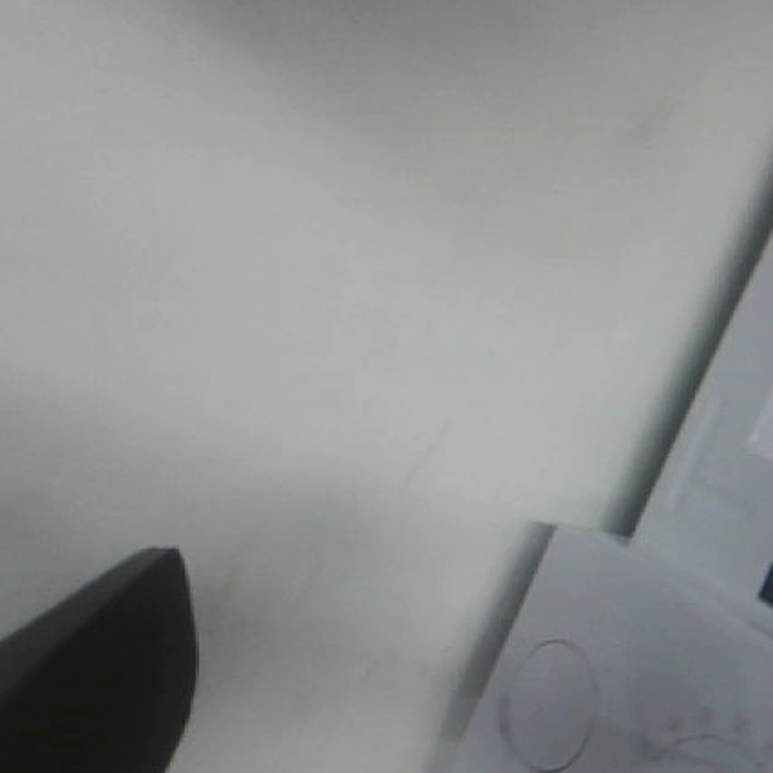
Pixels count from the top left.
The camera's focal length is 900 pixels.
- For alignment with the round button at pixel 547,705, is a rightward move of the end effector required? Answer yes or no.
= Yes
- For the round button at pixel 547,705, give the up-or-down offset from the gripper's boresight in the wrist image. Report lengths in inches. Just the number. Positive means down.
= 4.7
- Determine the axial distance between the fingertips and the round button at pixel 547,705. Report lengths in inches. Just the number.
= 4.7
